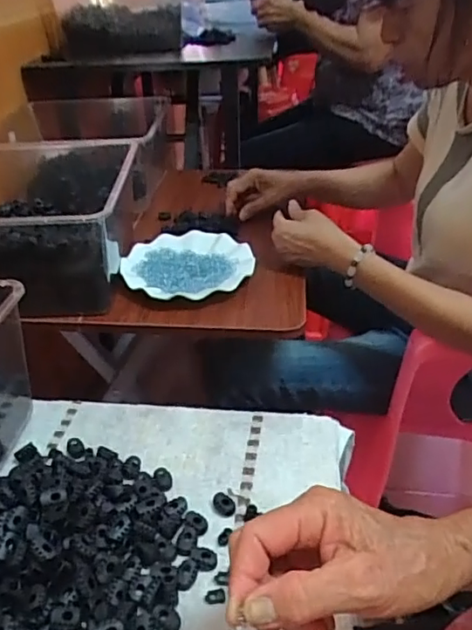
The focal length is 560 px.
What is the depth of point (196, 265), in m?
0.787
